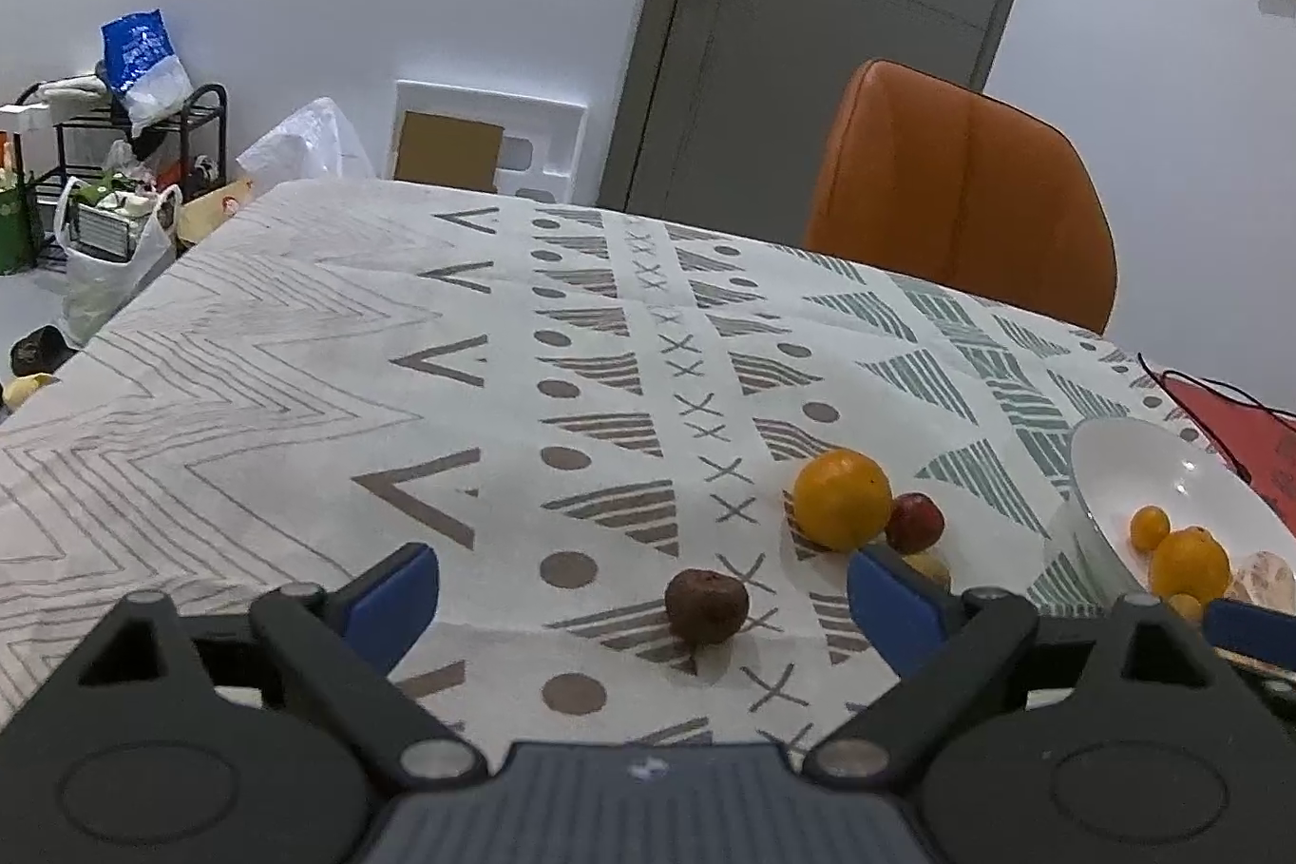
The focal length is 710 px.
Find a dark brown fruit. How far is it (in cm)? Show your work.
Position in the image: (707, 605)
Edges: (666, 618), (748, 592)
Apparent span = sqrt((748 - 666)^2 + (618 - 592)^2) = 86 px
Actual span: about 2.7 cm
Distance from the camera = focal length * actual span / apparent span = 710 * 2.7 / 86 = 22.3 cm
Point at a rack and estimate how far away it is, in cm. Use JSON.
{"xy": [221, 127], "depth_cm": 148.9}
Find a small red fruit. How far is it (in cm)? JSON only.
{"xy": [916, 523], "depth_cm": 26.5}
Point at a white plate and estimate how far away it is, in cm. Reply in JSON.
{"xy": [1119, 464], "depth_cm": 33.3}
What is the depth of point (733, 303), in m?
0.420
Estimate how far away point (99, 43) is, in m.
1.313
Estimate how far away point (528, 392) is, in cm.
29.8
